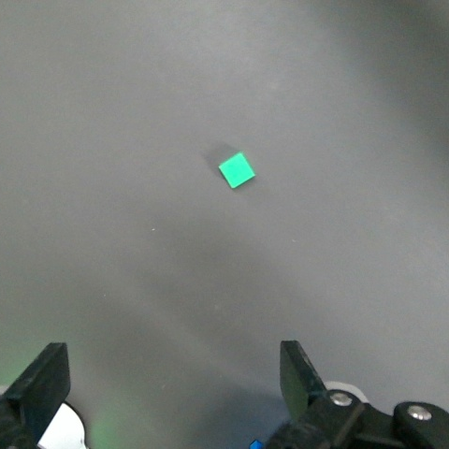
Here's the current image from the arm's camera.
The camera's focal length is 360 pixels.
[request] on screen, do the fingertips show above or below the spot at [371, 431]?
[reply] above
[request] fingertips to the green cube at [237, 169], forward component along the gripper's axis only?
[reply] 361 mm
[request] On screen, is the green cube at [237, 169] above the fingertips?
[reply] yes
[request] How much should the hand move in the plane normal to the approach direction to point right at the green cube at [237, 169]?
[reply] 64 mm right, 114 mm up
